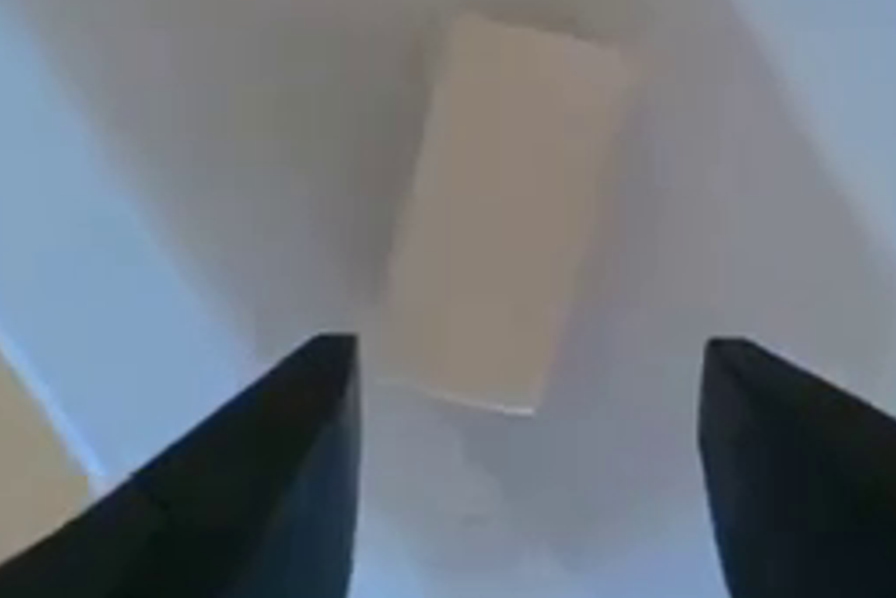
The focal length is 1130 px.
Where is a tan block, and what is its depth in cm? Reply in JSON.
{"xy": [502, 211], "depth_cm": 18.5}
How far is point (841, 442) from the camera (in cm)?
8.2
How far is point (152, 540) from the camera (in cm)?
6.6
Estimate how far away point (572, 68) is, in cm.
18.1
